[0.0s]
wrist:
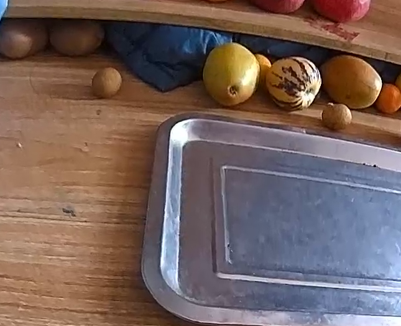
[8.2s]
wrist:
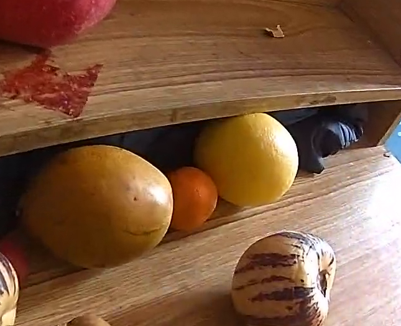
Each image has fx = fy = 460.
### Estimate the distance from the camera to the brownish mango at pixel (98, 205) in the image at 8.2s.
18.7 cm

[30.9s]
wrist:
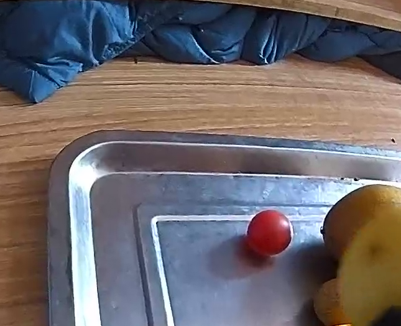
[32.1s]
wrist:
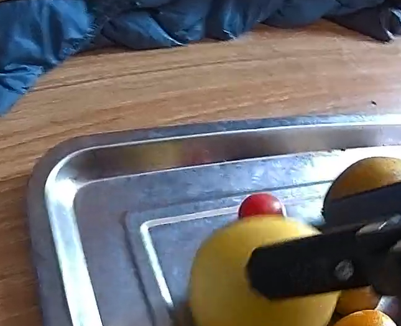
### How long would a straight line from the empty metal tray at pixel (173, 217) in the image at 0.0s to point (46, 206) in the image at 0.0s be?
8.8 cm

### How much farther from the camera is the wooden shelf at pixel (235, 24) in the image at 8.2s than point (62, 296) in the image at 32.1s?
10.9 cm

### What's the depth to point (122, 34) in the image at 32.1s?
32.1 cm

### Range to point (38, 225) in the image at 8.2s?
18.5 cm

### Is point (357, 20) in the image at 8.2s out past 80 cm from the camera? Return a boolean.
False

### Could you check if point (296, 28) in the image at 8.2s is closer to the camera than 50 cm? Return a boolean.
True

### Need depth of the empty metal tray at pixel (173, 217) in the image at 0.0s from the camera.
30.8 cm

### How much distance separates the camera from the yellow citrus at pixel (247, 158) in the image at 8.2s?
24.3 cm

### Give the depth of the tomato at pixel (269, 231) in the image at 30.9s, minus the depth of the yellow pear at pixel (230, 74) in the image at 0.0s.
-18.2 cm

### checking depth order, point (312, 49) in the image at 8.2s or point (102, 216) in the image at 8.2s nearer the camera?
Point (102, 216) in the image at 8.2s

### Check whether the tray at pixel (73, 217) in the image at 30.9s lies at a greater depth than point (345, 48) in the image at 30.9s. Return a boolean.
False

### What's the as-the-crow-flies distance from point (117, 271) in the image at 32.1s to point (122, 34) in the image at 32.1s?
18.4 cm

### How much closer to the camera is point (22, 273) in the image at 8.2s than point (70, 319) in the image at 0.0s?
5.3 cm

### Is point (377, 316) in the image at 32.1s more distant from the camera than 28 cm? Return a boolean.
False

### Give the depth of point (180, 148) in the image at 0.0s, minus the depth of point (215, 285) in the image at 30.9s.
15.3 cm

